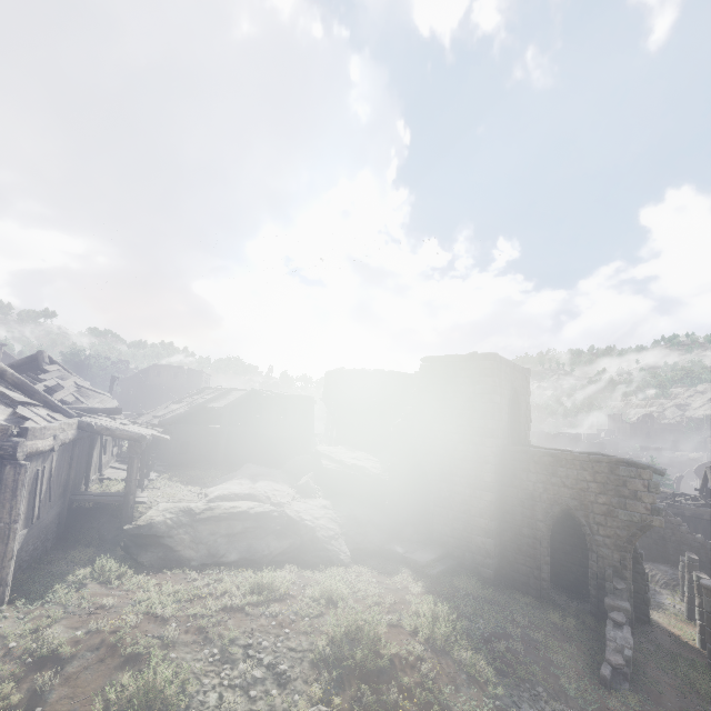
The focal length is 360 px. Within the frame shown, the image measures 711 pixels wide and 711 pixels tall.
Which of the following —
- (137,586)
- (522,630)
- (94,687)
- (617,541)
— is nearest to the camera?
(94,687)

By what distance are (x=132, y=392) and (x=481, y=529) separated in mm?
57627

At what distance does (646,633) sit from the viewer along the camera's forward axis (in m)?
14.7

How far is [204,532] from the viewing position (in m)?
14.0

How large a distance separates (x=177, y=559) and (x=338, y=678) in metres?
7.31

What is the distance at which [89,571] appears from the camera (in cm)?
1086

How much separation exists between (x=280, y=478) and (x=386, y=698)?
1341cm

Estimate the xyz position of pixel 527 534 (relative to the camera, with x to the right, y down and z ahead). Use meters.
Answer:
(7.89, 8.25, 16.34)

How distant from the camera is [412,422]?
20.0 meters

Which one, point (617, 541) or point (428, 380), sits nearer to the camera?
point (617, 541)

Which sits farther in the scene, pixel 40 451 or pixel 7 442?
pixel 40 451

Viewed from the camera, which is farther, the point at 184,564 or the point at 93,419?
the point at 93,419

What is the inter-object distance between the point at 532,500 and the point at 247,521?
506 inches

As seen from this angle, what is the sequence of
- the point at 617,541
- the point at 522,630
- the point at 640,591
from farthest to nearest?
the point at 640,591 → the point at 617,541 → the point at 522,630

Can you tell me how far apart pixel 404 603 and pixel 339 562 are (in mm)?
3443

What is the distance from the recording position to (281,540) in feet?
49.8

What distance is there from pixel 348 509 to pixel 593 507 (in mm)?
11127

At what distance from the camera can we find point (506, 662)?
10594 millimetres

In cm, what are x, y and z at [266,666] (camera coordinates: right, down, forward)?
(-215, 747, 855)

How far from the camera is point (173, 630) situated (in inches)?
352

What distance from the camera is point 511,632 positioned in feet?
39.2

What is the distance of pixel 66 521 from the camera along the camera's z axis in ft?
44.8

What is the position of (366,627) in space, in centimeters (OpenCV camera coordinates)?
(30, 760, 995)
